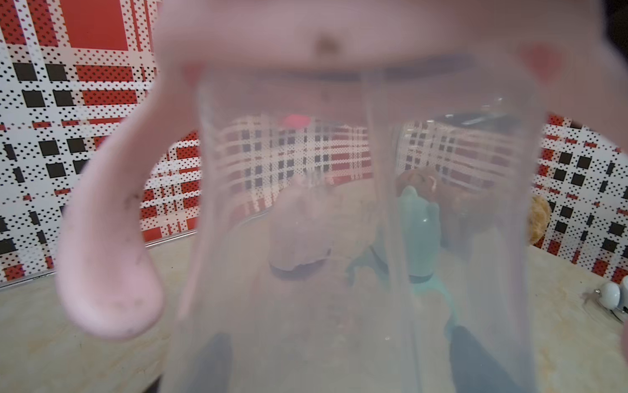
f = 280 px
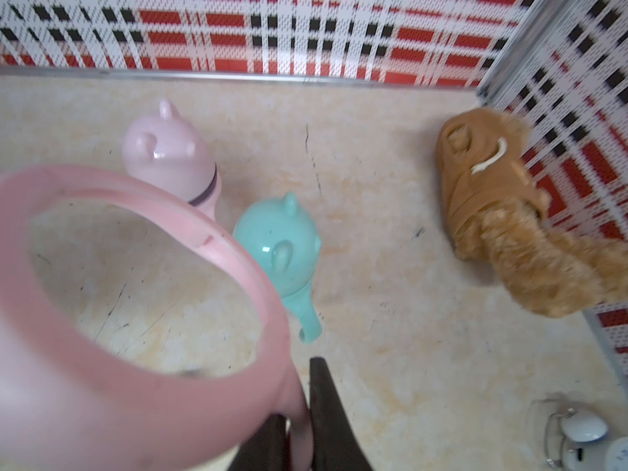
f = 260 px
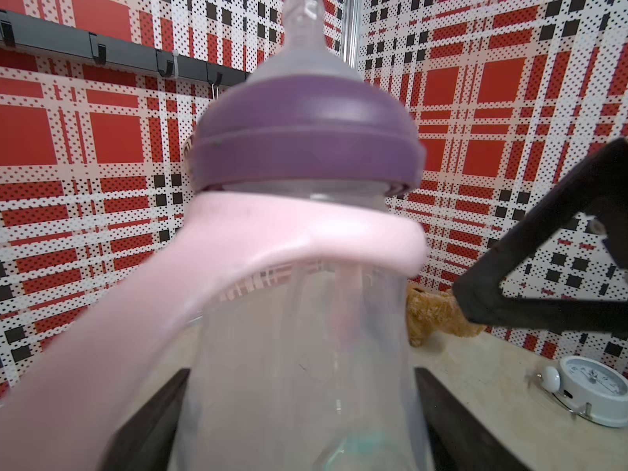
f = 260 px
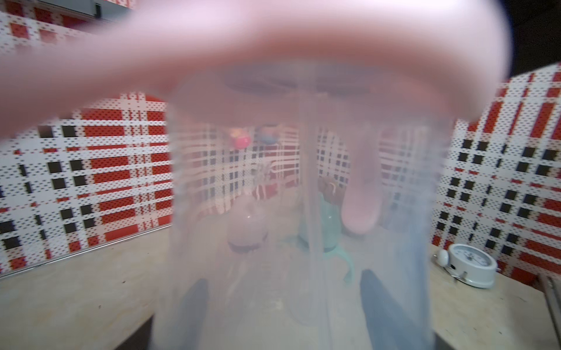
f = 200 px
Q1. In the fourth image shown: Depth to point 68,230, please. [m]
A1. 0.441m, roughly.

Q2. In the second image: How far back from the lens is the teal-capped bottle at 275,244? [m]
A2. 0.170m or so.

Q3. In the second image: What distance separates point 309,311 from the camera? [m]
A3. Around 0.227m.

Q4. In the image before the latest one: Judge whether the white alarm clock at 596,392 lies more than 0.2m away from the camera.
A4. yes

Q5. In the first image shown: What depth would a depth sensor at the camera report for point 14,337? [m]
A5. The camera is 0.371m from point 14,337.

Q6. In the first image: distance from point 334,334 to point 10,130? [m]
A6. ~0.545m

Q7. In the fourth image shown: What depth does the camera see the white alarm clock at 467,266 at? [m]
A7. About 0.410m from the camera.

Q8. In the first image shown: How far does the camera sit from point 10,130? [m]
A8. 0.426m or so.

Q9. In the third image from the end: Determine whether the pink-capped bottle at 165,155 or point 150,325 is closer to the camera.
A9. The pink-capped bottle at 165,155 sits closer.

